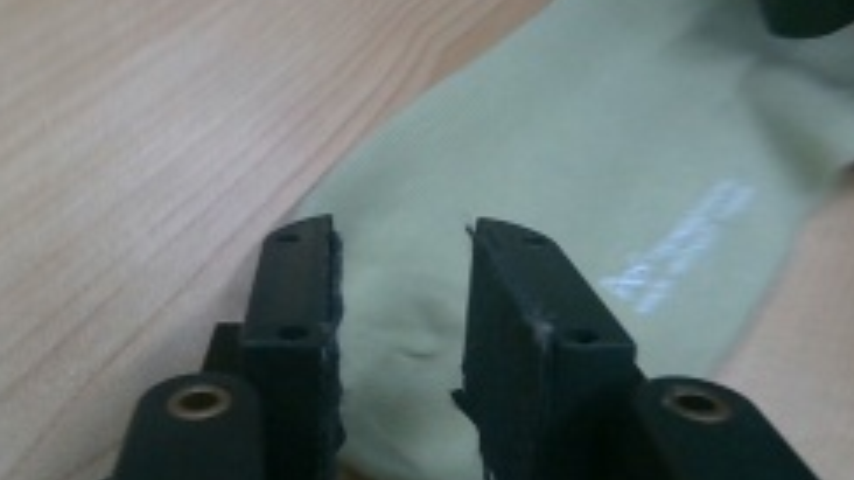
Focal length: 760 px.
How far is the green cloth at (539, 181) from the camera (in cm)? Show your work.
True size ≈ 8.0 cm
Edge pixels: (448, 80), (709, 368)
Size in pixels = √((709 - 448)² + (368 - 80)²) = 389 px
Depth = focal length · true size / size in pixels = 760 · 8.0 / 389 = 15.6 cm
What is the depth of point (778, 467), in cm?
6.2
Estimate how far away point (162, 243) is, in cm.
13.6
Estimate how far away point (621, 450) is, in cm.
7.3
